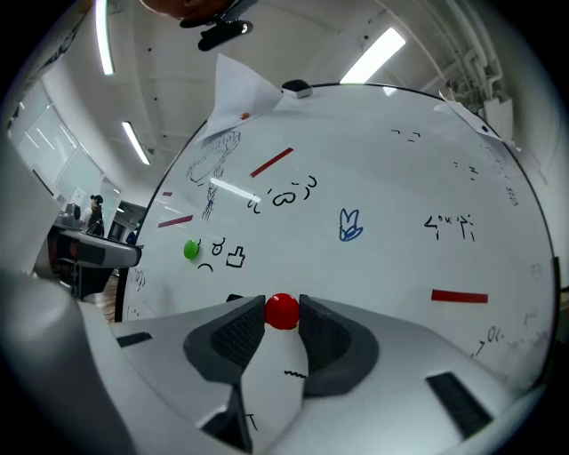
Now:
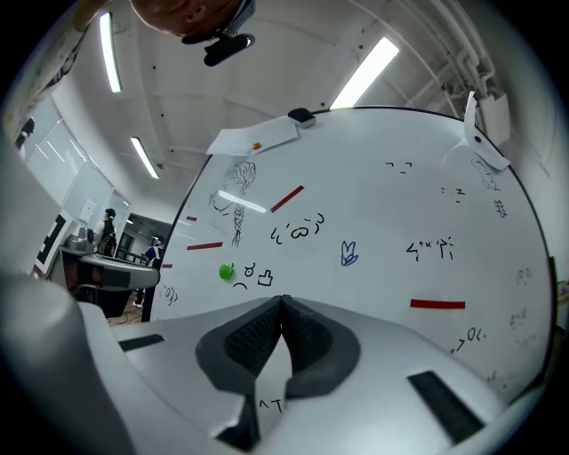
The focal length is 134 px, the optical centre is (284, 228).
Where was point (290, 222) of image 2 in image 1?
[272, 187]
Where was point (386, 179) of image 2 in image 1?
[392, 145]
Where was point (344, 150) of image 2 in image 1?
[343, 116]
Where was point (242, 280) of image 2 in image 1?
[208, 260]
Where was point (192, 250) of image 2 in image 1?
[162, 227]
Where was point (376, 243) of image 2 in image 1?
[386, 214]
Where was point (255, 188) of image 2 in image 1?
[236, 155]
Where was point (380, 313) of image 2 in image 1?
[392, 309]
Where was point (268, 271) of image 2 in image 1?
[239, 248]
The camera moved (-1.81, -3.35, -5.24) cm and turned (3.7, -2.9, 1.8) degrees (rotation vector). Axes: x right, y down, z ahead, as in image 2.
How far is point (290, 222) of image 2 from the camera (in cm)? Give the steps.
Same point in image 1: (272, 187)
Lens distortion: small
Without the rotation = (272, 187) rotated by (-3.7, 2.9, -1.8) degrees = (278, 197)
Disparity in y = 197 - 222 = -25 px
Pixels from centre = 197 - 228 = -31 px
Depth = (focal length · move down - pixels from centre · move ahead) / disparity = (134 · (-3.35) - (-31) · (-5.24)) / (-25) = (-448.9 - 162.44) / (-25) = -611.34 / (-25) = 24.5 cm
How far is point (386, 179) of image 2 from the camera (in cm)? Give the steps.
Same point in image 1: (392, 145)
Lens distortion: too large to triangulate
Estimated depth ≈ 20.8 cm
